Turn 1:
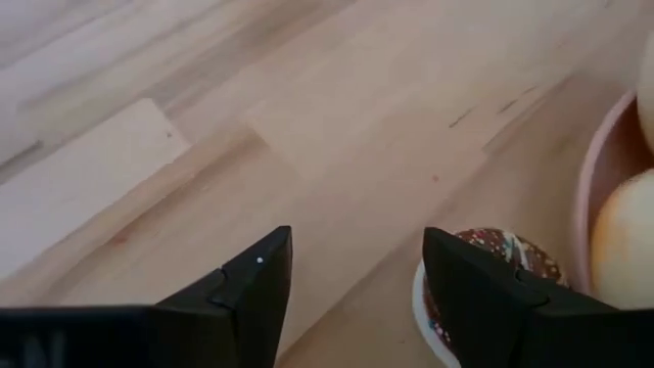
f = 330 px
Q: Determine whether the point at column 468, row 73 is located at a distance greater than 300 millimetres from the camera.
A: No.
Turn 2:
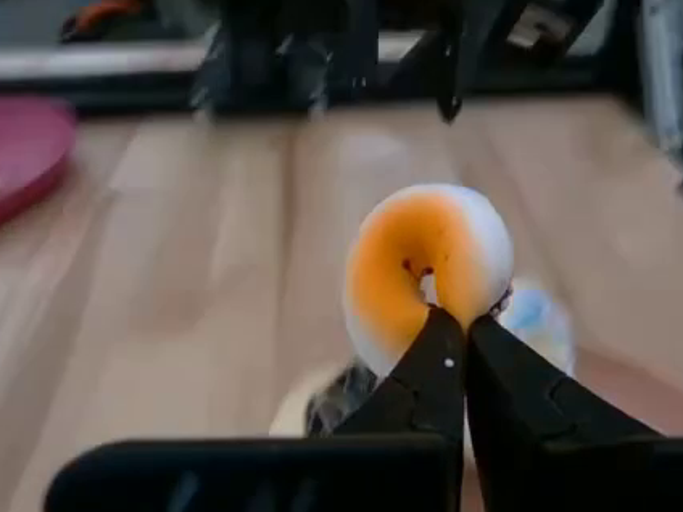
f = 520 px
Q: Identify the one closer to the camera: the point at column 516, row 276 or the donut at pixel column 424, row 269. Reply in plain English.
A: Looks like the donut at pixel column 424, row 269.
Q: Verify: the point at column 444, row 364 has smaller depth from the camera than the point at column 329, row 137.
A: Yes.
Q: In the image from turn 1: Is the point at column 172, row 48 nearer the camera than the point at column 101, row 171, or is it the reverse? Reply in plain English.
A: The point at column 101, row 171 is the nearer one.
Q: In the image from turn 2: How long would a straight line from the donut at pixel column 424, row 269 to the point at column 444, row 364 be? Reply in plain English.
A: 45 millimetres or so.
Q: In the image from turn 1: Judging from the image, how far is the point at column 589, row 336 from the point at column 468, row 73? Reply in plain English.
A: Around 142 millimetres, point to point.
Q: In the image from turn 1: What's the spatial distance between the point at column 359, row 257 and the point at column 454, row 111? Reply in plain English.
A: About 81 millimetres, straight-line.
